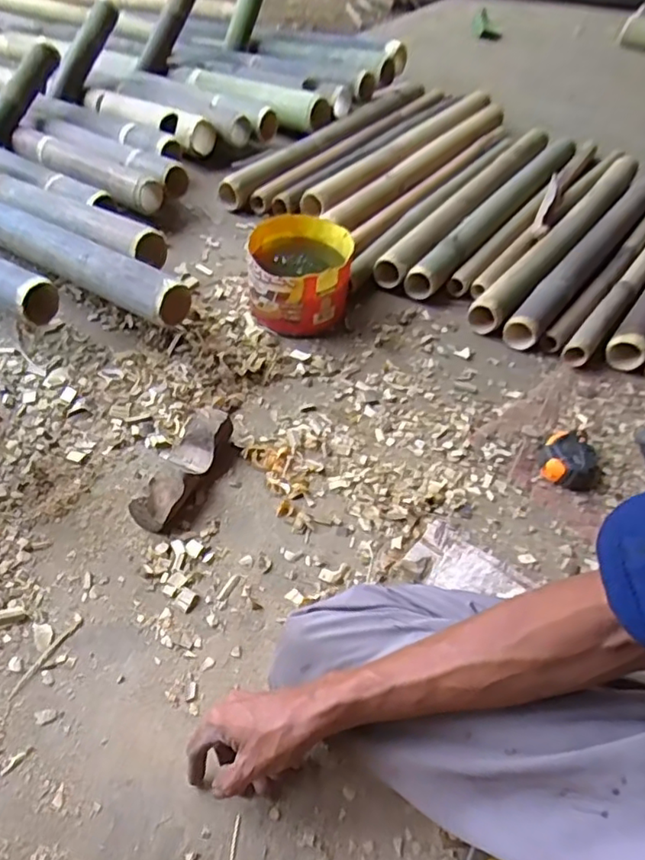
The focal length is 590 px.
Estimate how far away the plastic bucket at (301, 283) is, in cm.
86.2
